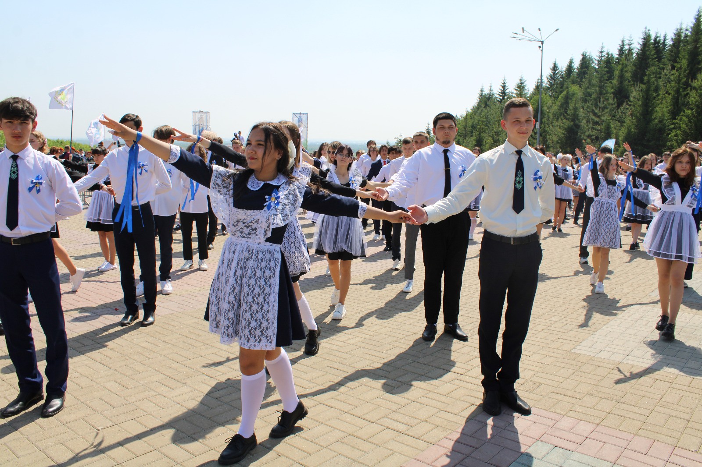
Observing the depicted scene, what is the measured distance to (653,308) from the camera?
7195 millimetres

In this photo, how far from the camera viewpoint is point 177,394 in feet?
14.2

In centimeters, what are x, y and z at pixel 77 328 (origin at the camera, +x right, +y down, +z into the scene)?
(-329, 114, 611)

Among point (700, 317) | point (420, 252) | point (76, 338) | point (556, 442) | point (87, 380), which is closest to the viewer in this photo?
point (556, 442)

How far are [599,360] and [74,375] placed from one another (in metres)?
5.13

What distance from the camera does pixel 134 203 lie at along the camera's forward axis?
20.5ft

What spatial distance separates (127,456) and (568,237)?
542 inches

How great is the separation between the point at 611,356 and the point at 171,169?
738cm

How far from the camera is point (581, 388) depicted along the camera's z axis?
177 inches

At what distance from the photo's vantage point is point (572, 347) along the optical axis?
5.57 meters

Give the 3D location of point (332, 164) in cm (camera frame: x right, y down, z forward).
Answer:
(-26, -100, 733)

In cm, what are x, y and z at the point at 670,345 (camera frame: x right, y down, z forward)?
(357, 125, 568)

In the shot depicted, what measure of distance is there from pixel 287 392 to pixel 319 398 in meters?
0.68

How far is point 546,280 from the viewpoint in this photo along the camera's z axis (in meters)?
9.12

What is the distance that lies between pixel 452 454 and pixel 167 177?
16.2ft

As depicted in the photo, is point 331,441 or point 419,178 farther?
point 419,178

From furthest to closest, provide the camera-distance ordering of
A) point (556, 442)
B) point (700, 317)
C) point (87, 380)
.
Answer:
point (700, 317), point (87, 380), point (556, 442)

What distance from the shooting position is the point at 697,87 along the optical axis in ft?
147

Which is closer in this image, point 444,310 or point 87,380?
point 87,380

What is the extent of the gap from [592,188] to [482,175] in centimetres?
593

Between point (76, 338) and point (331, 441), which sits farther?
point (76, 338)

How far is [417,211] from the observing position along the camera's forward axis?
4.05m

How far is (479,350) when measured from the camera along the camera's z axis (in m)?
4.20
